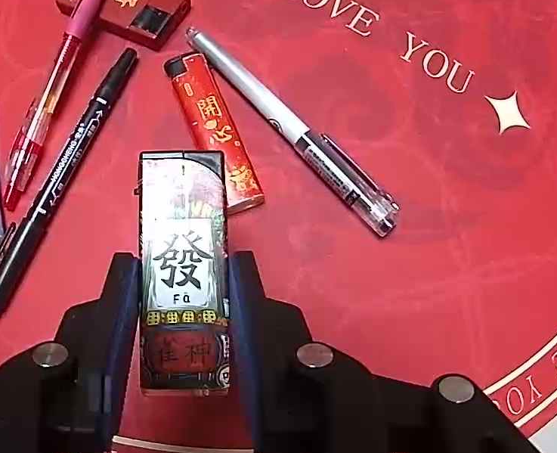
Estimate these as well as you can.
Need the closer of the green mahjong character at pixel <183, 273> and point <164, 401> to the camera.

the green mahjong character at pixel <183, 273>

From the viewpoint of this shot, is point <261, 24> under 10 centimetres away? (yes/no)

no

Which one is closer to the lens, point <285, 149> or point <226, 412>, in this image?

point <226, 412>

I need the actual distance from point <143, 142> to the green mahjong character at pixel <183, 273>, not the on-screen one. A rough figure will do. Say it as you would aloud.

ten centimetres

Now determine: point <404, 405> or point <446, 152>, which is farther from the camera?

point <446, 152>

